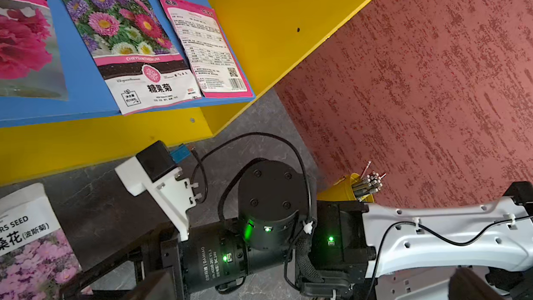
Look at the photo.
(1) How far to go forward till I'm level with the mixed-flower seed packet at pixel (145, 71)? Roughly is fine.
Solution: 0.28 m or so.
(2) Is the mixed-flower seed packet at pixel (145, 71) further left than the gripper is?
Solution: yes
